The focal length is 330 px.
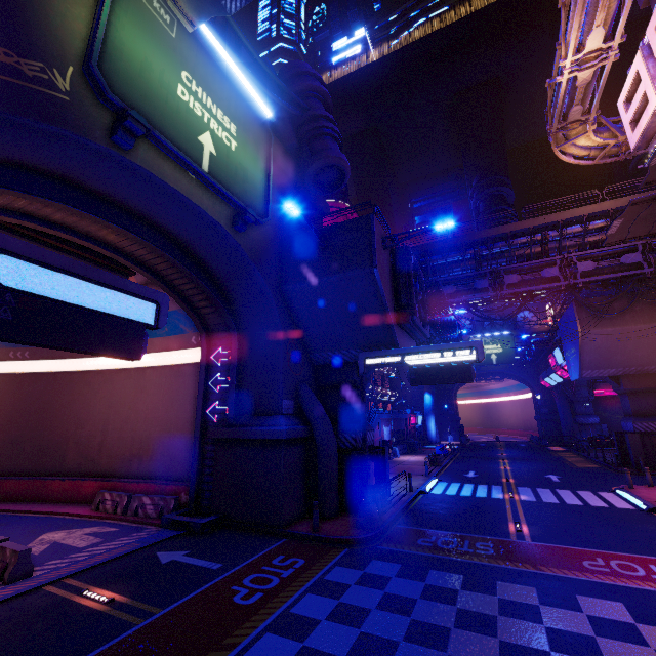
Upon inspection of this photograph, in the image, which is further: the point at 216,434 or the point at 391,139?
the point at 391,139

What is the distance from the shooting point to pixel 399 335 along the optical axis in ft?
53.8

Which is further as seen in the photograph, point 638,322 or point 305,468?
point 638,322

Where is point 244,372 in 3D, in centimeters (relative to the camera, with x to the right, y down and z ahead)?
(-422, 225, 1658)

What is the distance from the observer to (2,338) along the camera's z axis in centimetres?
507

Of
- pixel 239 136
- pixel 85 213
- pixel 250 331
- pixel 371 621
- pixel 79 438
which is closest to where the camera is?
pixel 371 621

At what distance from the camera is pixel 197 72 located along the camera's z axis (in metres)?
12.1

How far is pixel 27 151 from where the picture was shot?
880 cm

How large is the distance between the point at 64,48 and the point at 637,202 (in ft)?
66.3

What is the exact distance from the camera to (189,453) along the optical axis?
17.5m

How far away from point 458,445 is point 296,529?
4484 cm

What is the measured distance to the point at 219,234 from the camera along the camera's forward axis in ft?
44.4

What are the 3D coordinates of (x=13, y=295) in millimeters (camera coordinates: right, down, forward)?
(-5032, -517, 5254)

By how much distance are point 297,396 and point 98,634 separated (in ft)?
34.5

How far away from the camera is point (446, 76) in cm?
6469

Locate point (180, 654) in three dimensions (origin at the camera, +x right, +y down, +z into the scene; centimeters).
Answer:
(-295, 654, 657)

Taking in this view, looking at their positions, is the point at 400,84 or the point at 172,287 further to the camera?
the point at 400,84

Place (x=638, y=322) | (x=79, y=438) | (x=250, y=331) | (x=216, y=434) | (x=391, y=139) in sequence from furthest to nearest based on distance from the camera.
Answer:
(x=391, y=139) → (x=638, y=322) → (x=79, y=438) → (x=250, y=331) → (x=216, y=434)

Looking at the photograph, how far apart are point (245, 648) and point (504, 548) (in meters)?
9.28

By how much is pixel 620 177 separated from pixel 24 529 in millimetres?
88410

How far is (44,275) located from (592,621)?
43.8 feet

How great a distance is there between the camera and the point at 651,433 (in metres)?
26.3

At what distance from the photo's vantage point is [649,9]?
53750 millimetres
